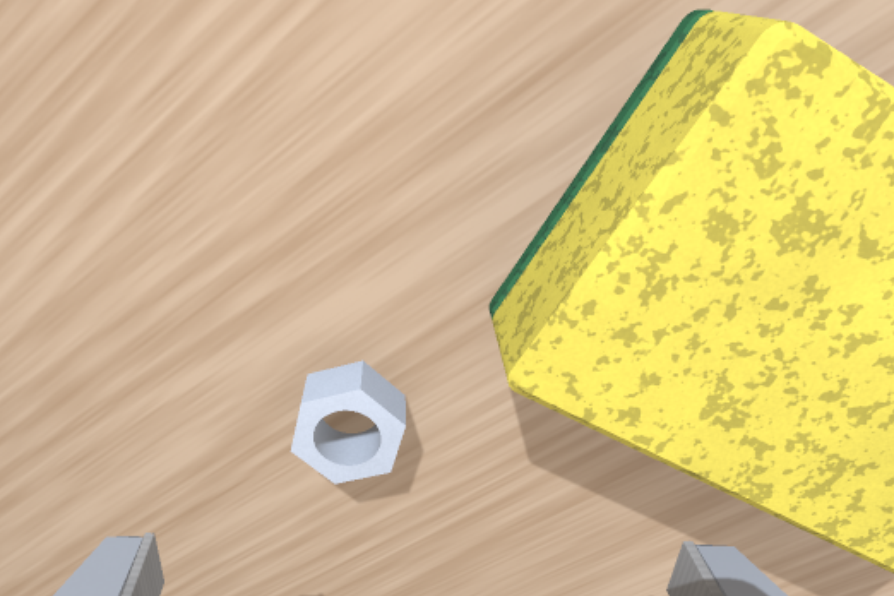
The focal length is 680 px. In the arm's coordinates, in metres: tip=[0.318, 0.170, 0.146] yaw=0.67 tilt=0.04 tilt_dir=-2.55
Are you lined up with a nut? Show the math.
Nut: at (350, 447)
Spot straight below the gripper: (410, 391)
Error right in the image: about -0.015 m
Error up in the image: about -0.014 m
Image right, in the arm's axes = (cos(yaw), sin(yaw)) = (cos(0.67), sin(0.67)) = (0.784, 0.621)
Image up, in the arm's axes = (-sin(yaw), cos(yaw)) = (-0.621, 0.784)
Move = error right * image right + error up * image up = -0.015 * (0.784, 0.621) + (-0.014) * (-0.621, 0.784) = (-0.003, -0.020) m
Goal = tip + move = (0.318, 0.170) + (-0.003, -0.020) = (0.315, 0.150) m
Length of the move = sqrt((-0.003)^2 + (-0.020)^2) = 0.02022 m
Lined up (within 0.02 m)? 0.02022 >= 0.02, so no
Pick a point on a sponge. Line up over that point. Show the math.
Sponge: at (732, 280)
Spot straight below the gripper: (410, 391)
Error right in the image: about 0.053 m
Error up in the image: about 0.047 m
Image right, in the arm's axes = (cos(yaw), sin(yaw)) = (cos(0.67), sin(0.67)) = (0.784, 0.621)
Image up, in the arm's axes = (-sin(yaw), cos(yaw)) = (-0.621, 0.784)
Move = error right * image right + error up * image up = 0.053 * (0.784, 0.621) + 0.047 * (-0.621, 0.784) = (0.012, 0.070) m
Goal = tip + move = (0.318, 0.170) + (0.012, 0.070) = (0.330, 0.240) m
Length of the move = sqrt(0.012^2 + 0.070^2) = 0.071 m
Lined up already (within 0.02 m)? 0.071 >= 0.02, so no
